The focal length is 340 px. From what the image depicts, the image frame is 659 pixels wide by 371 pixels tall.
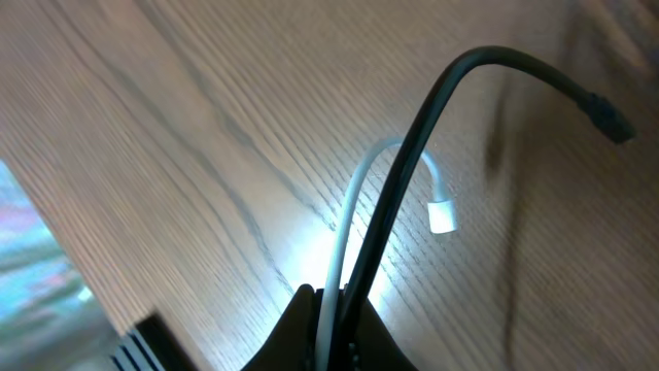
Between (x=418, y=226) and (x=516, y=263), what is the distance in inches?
2.35

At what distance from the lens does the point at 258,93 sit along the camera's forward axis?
9.71 inches

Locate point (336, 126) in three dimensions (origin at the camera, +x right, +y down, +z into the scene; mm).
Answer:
(3, -41, 228)

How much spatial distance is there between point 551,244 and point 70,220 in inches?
16.98

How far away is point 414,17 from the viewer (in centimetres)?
20.1

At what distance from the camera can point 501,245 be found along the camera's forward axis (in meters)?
0.197

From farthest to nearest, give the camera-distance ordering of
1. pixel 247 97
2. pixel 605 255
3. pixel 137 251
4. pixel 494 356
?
pixel 137 251 → pixel 247 97 → pixel 494 356 → pixel 605 255

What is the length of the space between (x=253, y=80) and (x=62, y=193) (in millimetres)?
263

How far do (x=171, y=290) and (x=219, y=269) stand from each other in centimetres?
6.4

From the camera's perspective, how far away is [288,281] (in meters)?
0.255

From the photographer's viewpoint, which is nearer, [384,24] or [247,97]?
[384,24]

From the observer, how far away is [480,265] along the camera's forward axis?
0.203m

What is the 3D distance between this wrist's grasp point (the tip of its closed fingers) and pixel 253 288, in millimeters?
190

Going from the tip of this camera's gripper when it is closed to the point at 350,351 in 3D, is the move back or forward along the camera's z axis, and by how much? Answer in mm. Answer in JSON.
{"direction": "back", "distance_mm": 25}

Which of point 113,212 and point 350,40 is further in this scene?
point 113,212

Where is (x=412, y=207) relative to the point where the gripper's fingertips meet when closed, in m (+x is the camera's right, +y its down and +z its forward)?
(0.053, -0.020, 0.119)

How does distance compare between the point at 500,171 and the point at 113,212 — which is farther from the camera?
the point at 113,212

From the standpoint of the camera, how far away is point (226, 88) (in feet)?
0.843

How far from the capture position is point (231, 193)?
0.267 meters

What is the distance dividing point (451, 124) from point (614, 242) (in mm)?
107

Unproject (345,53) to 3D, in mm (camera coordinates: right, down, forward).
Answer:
(9, -87, 219)

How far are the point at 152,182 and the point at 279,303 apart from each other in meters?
0.157

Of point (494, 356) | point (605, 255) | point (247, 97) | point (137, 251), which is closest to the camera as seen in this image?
point (605, 255)

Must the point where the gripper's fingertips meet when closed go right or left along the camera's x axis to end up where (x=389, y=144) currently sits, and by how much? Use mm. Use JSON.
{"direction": "right", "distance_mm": 36}

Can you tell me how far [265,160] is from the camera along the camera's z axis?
0.825 ft

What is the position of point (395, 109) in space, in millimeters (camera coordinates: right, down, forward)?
(41, -48, 212)

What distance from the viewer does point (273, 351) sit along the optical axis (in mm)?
60
